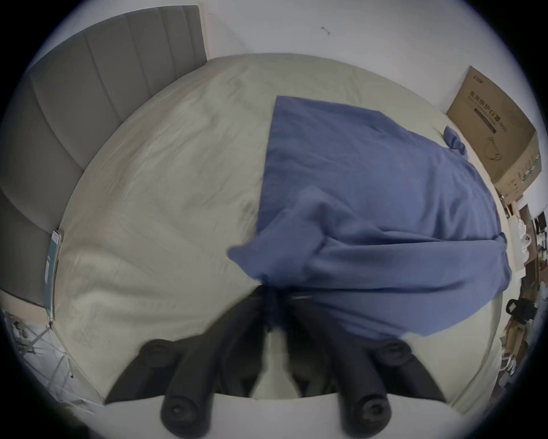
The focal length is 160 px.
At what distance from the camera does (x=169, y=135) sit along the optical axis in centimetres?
18.4

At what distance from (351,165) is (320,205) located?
0.073 metres

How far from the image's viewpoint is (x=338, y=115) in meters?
0.206

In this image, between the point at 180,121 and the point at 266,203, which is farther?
the point at 180,121

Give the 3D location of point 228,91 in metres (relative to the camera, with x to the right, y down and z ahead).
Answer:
(-0.090, -0.251, 0.243)

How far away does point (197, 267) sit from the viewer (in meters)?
0.113

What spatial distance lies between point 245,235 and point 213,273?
0.125 feet

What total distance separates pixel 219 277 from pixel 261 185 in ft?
0.284

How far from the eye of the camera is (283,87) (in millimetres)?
249

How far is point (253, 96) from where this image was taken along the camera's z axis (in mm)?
228

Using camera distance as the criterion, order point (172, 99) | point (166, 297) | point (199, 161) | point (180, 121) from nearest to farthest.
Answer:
point (166, 297), point (199, 161), point (180, 121), point (172, 99)

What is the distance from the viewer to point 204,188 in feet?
0.468

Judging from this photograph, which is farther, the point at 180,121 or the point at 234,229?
the point at 180,121

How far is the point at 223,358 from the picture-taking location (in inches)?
1.71

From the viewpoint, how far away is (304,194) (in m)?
0.139

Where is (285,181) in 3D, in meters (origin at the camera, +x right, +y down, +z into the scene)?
(0.011, -0.037, 0.148)

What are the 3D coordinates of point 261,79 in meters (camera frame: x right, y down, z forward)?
(-0.028, -0.315, 0.274)

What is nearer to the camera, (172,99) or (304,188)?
(304,188)

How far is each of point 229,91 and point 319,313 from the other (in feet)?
1.189

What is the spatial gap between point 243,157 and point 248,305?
13.8cm

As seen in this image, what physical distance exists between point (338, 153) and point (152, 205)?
0.690 ft

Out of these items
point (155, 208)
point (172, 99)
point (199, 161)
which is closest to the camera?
point (155, 208)

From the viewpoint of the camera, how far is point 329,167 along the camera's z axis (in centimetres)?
15.8
